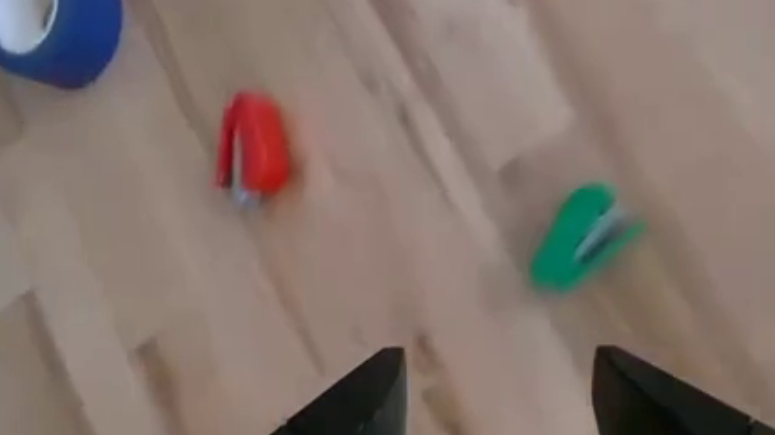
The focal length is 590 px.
If a tracker's offset is estimated x minus true x (rightward positive), and it put the estimate on the red stapler at 253,147 when the truth was the green stapler at 581,238, is the offset negative or positive?
A. positive
B. negative
Answer:
B
To carry something from the green stapler at 581,238 over to the red stapler at 253,147, which direction in the camera image does the arm travel, right or left?
A. left
B. right
Answer:
A
